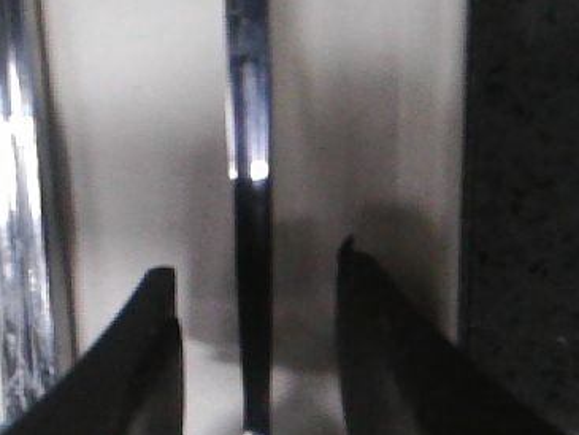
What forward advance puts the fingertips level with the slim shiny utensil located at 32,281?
About 0.020m.
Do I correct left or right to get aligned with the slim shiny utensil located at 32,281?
That's left.
